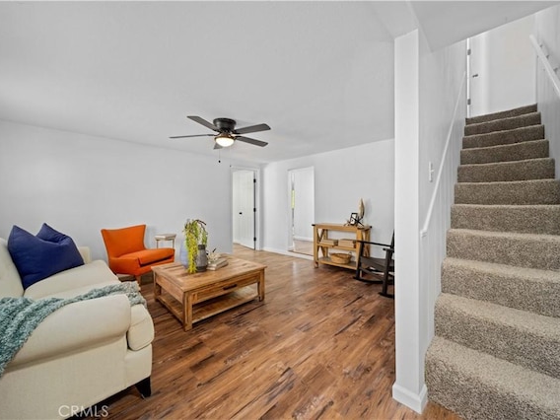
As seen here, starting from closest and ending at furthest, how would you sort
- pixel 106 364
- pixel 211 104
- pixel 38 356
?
pixel 38 356 → pixel 106 364 → pixel 211 104

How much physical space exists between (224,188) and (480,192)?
432cm

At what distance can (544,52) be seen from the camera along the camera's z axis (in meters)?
2.01

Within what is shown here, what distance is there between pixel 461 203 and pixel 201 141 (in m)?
3.62

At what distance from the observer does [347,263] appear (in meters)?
3.79

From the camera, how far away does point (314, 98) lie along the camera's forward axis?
90.7 inches

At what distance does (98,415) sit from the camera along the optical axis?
129cm

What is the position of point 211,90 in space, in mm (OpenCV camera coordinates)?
(-638, -1122, 2141)

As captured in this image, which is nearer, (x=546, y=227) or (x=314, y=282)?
(x=546, y=227)

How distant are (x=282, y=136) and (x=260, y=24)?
2185 millimetres

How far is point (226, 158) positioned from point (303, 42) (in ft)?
12.2

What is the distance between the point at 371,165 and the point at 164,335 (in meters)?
3.76

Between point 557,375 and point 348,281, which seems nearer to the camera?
point 557,375

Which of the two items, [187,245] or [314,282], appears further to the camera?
[314,282]

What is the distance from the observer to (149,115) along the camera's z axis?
2760 mm

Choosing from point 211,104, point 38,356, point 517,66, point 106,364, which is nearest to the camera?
point 38,356

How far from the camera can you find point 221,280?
89.4 inches

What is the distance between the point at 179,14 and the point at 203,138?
2.40 m

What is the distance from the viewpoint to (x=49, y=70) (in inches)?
71.9

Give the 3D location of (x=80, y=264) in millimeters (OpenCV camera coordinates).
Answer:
(-2171, 597, 2524)

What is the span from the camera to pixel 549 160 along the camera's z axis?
1.85 meters

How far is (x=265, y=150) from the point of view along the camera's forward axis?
437 cm

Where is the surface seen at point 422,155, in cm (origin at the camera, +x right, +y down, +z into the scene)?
(85, -33, 133)
